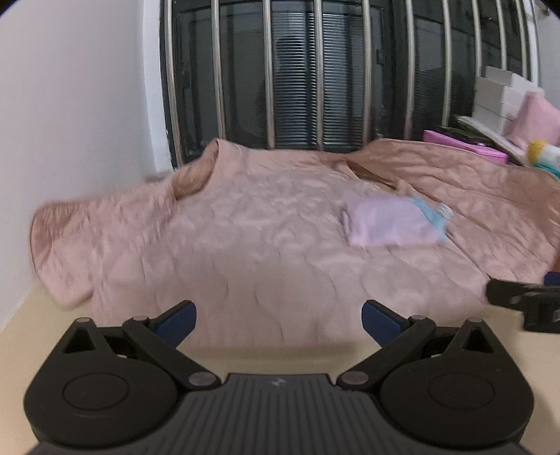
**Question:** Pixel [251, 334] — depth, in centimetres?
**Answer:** ~17.7 cm

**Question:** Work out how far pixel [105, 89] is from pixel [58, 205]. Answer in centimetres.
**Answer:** ~36.5 cm

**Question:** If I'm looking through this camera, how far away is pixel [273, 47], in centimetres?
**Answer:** ~51.8 cm

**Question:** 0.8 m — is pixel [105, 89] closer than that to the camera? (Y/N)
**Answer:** Y

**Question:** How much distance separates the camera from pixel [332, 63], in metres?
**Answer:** ~0.542 m

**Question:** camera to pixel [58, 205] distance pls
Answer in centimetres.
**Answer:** ~30.0 cm

